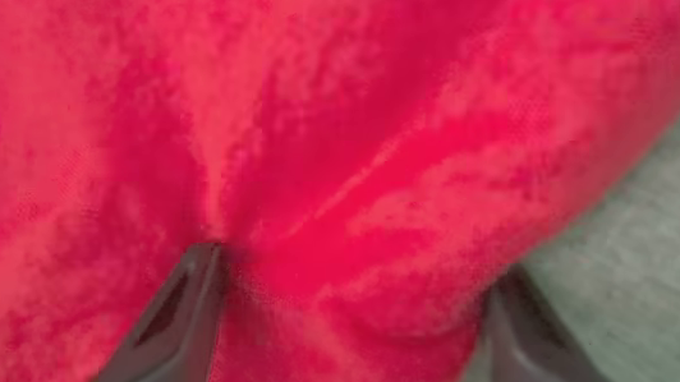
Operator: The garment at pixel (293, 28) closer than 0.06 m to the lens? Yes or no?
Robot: no
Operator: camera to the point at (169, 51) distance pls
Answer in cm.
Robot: About 11.3 cm.
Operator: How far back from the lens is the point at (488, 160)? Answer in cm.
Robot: About 8.8 cm.
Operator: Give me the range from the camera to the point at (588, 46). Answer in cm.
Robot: Around 8.2 cm.
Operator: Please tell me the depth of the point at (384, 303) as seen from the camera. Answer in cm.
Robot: The camera is 9.1 cm from the point at (384, 303).
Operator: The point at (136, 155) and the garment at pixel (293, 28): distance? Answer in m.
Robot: Approximately 0.039 m.
